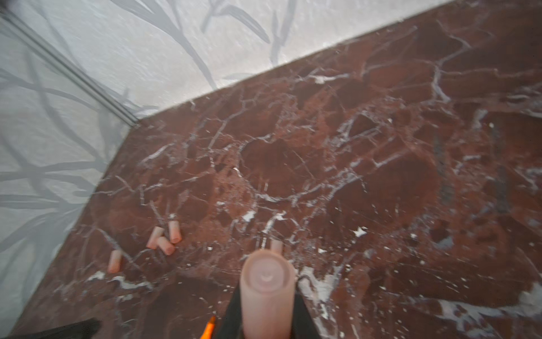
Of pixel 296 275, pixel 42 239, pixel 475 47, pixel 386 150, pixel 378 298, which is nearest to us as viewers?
pixel 378 298

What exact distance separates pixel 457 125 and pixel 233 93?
44.9 cm

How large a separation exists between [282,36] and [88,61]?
583 mm

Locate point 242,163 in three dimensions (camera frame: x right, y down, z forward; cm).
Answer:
(-4.2, -1.3, 36.9)

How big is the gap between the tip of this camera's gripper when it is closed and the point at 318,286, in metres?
0.158

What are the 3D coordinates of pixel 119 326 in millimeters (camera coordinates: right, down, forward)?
(-228, 230, 301)

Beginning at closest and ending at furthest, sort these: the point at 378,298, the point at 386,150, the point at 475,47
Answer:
the point at 378,298, the point at 386,150, the point at 475,47

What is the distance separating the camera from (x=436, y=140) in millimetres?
244

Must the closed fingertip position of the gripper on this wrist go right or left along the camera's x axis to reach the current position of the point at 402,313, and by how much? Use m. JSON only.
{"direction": "right", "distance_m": 0.133}

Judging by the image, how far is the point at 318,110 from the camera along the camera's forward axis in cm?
35.4

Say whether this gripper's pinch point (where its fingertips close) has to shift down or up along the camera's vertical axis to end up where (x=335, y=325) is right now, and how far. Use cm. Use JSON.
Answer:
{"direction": "down", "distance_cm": 9.8}

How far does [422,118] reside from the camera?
26.5 centimetres

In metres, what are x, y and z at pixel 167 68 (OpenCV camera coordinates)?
(-0.288, -0.287, 0.570)

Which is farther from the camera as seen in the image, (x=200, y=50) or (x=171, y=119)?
(x=171, y=119)

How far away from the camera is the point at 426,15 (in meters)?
0.360

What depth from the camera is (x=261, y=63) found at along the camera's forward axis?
1.726 ft

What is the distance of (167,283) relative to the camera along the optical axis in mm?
304

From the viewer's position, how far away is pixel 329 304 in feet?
0.676

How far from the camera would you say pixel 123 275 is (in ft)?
1.156

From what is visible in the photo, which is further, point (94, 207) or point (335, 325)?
point (94, 207)

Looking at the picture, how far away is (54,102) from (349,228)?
2.745 ft

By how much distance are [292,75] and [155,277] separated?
1.533 feet

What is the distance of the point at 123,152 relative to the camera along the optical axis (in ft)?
2.026

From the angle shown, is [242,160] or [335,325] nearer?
[335,325]

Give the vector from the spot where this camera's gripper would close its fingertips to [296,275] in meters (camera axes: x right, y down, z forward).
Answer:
(0.041, 0.069, 0.140)

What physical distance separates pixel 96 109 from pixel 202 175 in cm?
55.6

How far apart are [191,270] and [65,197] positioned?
54.5cm
